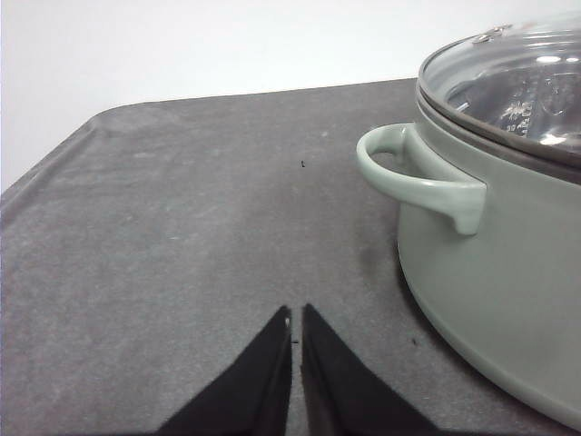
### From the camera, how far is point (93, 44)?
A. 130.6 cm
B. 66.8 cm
B

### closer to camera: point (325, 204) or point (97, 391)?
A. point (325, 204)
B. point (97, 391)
B

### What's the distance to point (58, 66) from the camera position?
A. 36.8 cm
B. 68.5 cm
B

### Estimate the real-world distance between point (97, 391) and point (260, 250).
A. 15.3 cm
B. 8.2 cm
A

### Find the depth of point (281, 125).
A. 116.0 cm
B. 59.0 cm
B

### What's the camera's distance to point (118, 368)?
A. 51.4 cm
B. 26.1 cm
B

